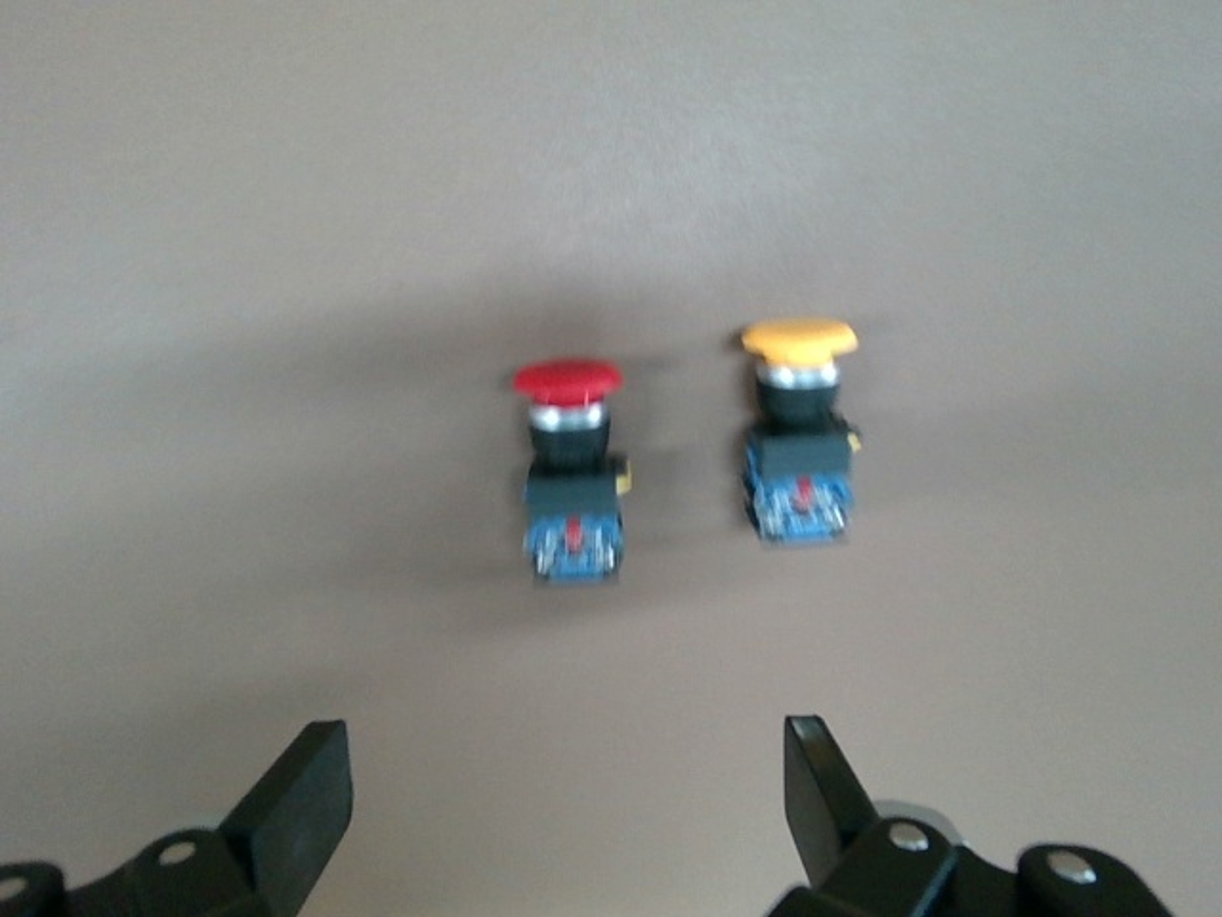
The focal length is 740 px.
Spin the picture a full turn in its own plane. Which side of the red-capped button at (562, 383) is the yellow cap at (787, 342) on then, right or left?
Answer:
right
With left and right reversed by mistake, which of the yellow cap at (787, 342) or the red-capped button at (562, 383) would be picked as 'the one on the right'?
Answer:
the red-capped button
